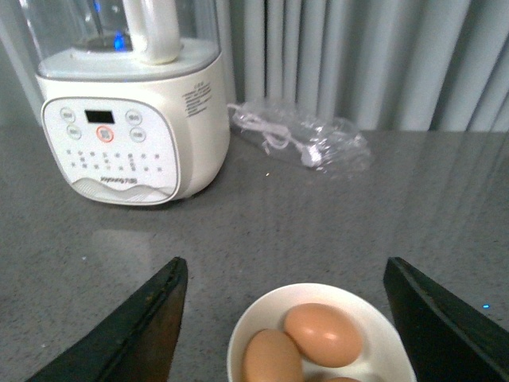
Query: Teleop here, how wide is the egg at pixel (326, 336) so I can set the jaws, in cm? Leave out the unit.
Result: 4.3
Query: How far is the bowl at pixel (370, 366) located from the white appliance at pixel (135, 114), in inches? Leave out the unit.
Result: 12.1
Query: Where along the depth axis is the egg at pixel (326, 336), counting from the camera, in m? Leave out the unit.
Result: 0.225
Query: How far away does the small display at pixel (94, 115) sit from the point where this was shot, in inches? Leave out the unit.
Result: 12.8
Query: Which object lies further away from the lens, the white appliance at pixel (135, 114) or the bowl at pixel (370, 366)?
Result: white appliance
